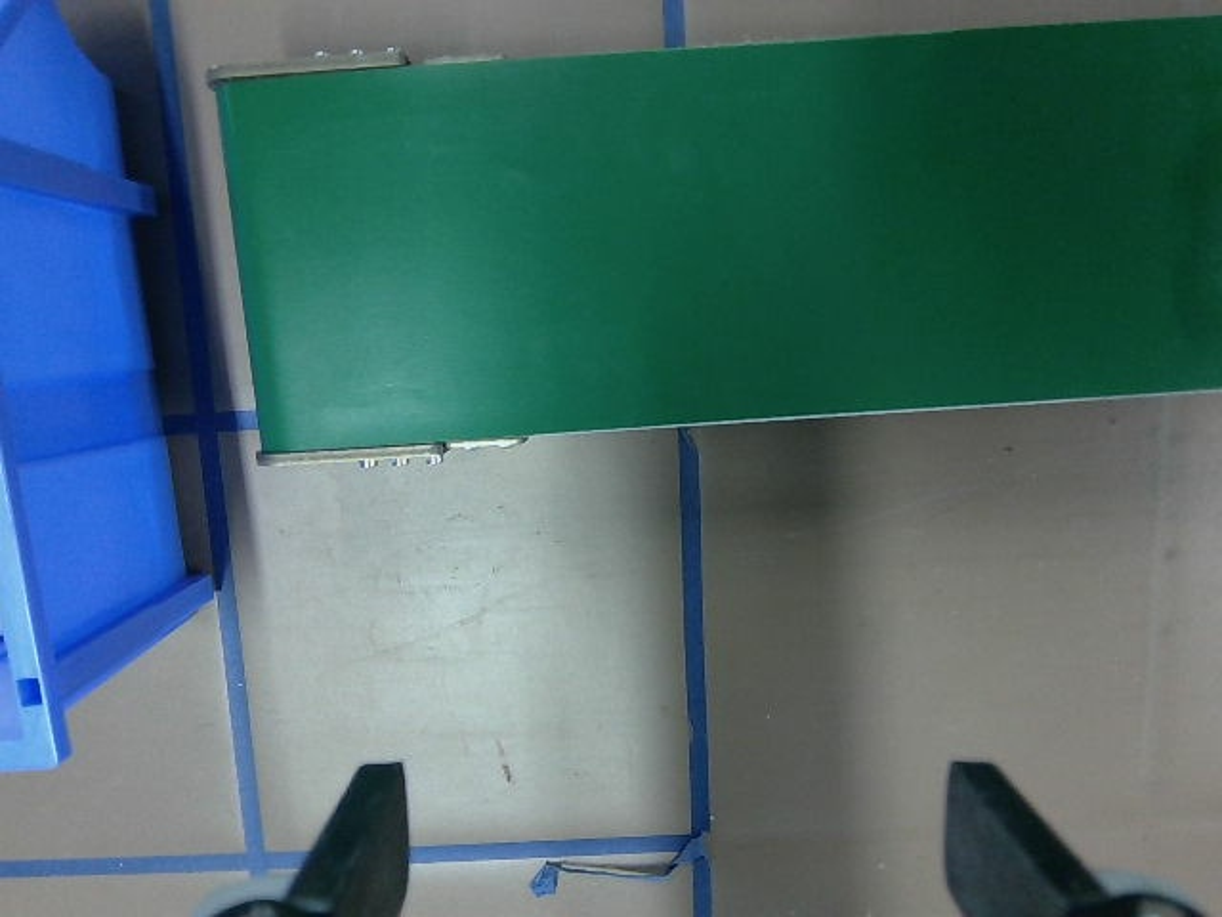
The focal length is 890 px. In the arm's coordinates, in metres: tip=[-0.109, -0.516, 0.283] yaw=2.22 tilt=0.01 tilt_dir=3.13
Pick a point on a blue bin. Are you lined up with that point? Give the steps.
Blue bin: at (96, 583)
Spot straight below the gripper: (640, 515)
Gap right in the image: about -0.230 m
Gap up in the image: about -0.009 m
Image right, in the arm's axes = (cos(yaw), sin(yaw)) = (cos(2.22), sin(2.22)) = (-0.605, 0.797)
Image up, in the arm's axes = (-sin(yaw), cos(yaw)) = (-0.797, -0.605)
Move = gap right * image right + gap up * image up = -0.230 * (-0.605, 0.797) + (-0.009) * (-0.797, -0.605) = (0.146, -0.178) m
Goal = tip + move = (-0.109, -0.516) + (0.146, -0.178) = (0.037, -0.694) m
Length of the move = sqrt(0.146^2 + (-0.178)^2) = 0.230 m
Lined up (within 0.02 m)? 0.230 >= 0.02, so no
